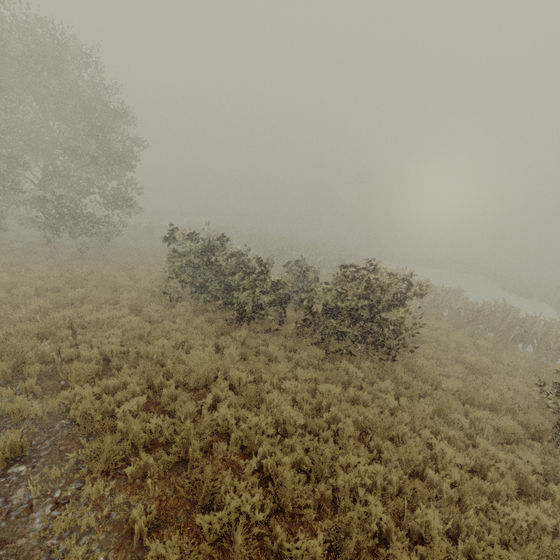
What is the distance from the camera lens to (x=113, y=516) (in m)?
4.12

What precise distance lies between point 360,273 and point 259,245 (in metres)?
22.3

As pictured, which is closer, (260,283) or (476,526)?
(476,526)

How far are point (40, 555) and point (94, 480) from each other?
103 centimetres

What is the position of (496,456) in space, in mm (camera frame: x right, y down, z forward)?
(4583, 3731, 5926)

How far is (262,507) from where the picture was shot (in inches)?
177

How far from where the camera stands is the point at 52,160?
655 inches

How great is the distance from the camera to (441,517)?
15.6 feet

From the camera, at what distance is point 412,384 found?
8.46 m

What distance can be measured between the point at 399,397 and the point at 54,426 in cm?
845

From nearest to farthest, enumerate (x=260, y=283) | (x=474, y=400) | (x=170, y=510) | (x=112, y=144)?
(x=170, y=510), (x=474, y=400), (x=260, y=283), (x=112, y=144)

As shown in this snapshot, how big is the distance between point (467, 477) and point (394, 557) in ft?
8.43

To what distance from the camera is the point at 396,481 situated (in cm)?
516

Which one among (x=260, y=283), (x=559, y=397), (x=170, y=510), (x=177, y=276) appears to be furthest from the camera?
(x=177, y=276)

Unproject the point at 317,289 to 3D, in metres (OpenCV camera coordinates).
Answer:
(1.31, 0.32, 9.88)

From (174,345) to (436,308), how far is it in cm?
1575

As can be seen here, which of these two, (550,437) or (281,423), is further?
(550,437)

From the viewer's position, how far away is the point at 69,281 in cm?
1263

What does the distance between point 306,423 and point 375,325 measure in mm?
4731

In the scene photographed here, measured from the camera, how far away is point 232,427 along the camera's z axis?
5.78 metres

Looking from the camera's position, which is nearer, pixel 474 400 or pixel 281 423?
pixel 281 423

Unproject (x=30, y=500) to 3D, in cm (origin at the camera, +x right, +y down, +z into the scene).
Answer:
(-370, 328, 415)

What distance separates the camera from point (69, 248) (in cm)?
1770
